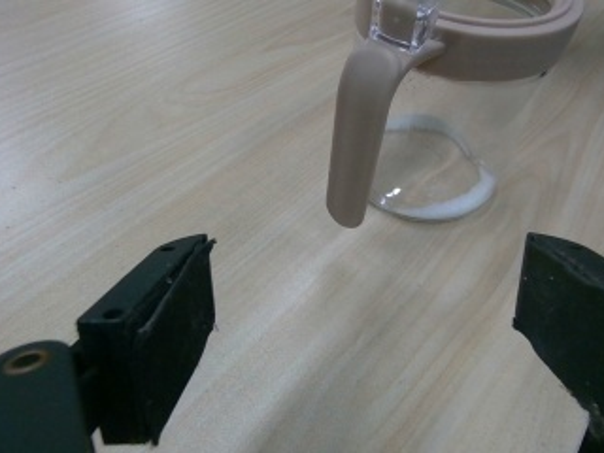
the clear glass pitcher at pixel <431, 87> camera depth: 144 millimeters.
